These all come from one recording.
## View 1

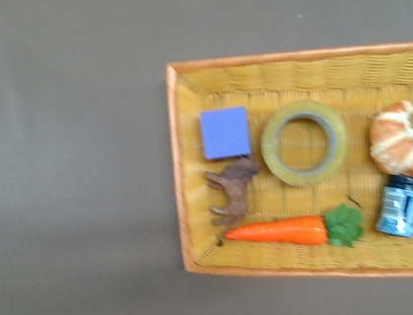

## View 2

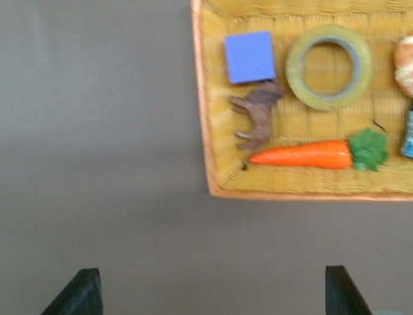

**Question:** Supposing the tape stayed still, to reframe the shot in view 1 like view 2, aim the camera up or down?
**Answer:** down

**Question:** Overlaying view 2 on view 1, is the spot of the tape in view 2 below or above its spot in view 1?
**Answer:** above

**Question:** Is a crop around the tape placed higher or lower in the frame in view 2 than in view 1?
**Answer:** higher

